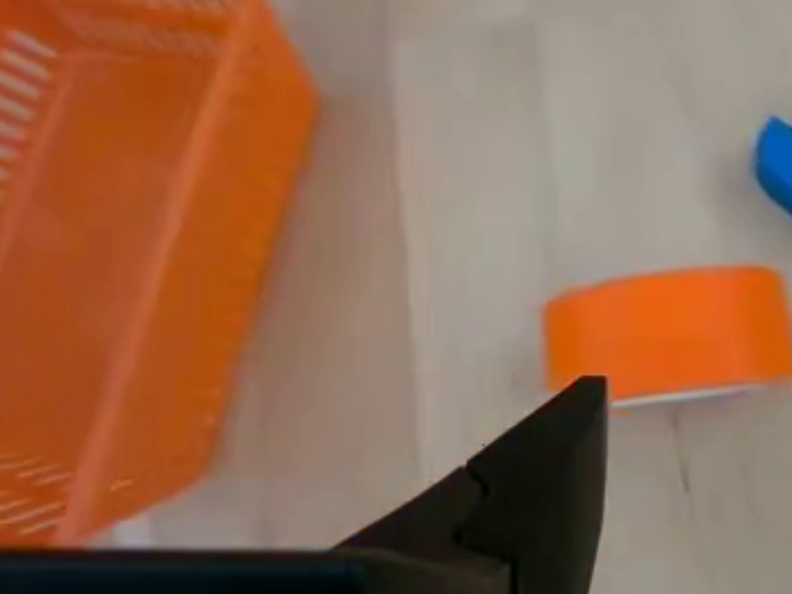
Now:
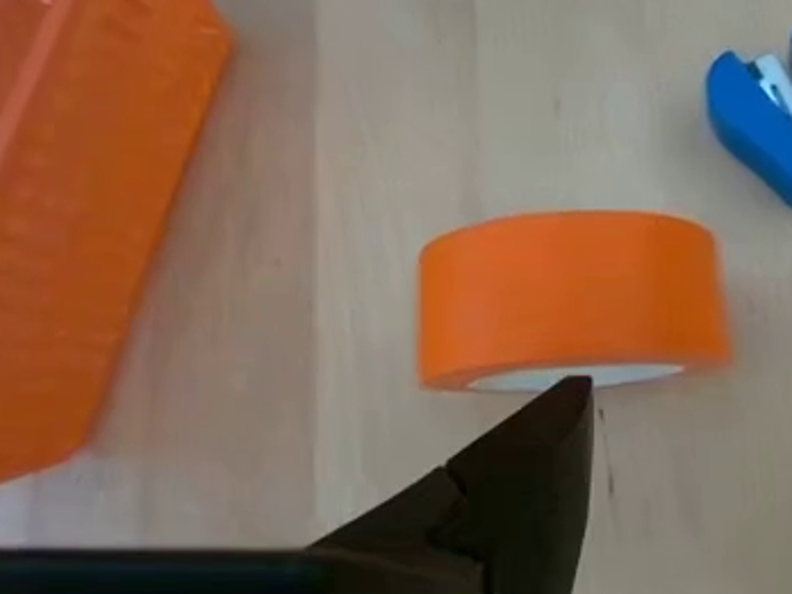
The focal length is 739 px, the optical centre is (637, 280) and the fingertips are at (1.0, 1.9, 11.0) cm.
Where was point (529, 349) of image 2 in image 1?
[646, 382]
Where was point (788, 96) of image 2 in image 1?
out of view
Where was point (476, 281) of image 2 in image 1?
[600, 330]
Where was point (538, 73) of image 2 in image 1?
[603, 129]
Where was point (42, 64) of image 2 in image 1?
[203, 150]
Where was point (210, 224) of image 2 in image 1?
[307, 261]
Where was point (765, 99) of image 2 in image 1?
out of view
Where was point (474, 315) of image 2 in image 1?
[600, 358]
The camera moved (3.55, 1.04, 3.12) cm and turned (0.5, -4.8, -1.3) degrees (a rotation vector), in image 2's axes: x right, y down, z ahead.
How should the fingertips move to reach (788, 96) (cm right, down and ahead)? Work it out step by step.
Same point in image 1: out of view, so can't triangulate
Depth ≈ 16.8 cm
Right of the camera = (x - centre x) · depth / focal length = (788 - 637) · 16.8 / 739 = 3.4 cm
Down from the camera = (y - centre y) · depth / focal length = (96 - 280) · 16.8 / 739 = -4.2 cm
Offset = (right, down, depth) - fingertips = (3.4, -4.2, 16.8) - (1.0, 1.9, 11.0) = (2.4, -6.1, 5.8) cm
Would closing now pinch that exact spot? no
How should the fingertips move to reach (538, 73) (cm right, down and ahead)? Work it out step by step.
Same point in image 1: (603, 129)
Lens distortion: small
With the camera's turn undone = (603, 129) rotated by (-0.5, 4.8, 1.3) degrees = (668, 136)
Parallax in x = 668 - 538 = 130 px
Pixels from centre = 668 - 637 = 31 px
Depth = (focal length · move right - pixels from centre · move ahead) / parallax = (739 · 3.55 - 31 · 3.12) / 130 = (2623.45 - 96.72) / 130 = 2526.73 / 130 = 19.4 cm
Right of the camera = (x - centre x) · depth / focal length = (538 - 637) · 19.4 / 739 = -2.6 cm
Down from the camera = (y - centre y) · depth / focal length = (73 - 280) · 19.4 / 739 = -5.4 cm
Offset = (right, down, depth) - fingertips = (-2.6, -5.4, 19.4) - (1.0, 1.9, 11.0) = (-3.6, -7.3, 8.4) cm
Would closing now pinch that exact spot? no
